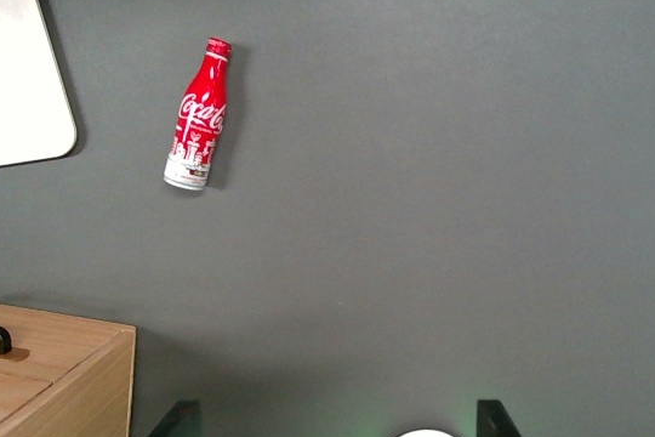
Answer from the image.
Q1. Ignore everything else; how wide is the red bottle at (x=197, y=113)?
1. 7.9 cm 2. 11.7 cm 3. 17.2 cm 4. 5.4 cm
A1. 4

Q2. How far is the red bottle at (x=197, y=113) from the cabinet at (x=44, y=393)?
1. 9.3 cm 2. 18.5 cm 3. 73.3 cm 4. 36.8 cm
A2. 4

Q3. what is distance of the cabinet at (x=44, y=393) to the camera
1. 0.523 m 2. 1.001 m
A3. 1

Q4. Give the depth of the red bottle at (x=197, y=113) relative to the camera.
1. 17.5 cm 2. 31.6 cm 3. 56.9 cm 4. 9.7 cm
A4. 3

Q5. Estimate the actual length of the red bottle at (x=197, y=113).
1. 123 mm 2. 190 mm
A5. 2

